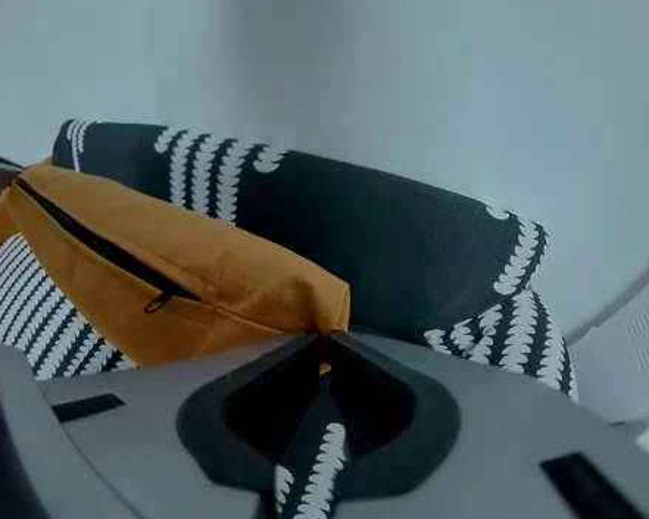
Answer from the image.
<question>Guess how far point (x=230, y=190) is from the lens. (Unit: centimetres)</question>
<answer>35.9</answer>
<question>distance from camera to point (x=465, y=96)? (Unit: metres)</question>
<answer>0.201</answer>
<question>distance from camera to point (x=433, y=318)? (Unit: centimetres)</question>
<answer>38.2</answer>
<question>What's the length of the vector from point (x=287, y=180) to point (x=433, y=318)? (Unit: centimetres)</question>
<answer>34.9</answer>
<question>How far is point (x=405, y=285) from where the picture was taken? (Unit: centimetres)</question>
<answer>36.3</answer>
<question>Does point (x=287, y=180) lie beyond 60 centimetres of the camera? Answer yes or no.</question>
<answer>no</answer>
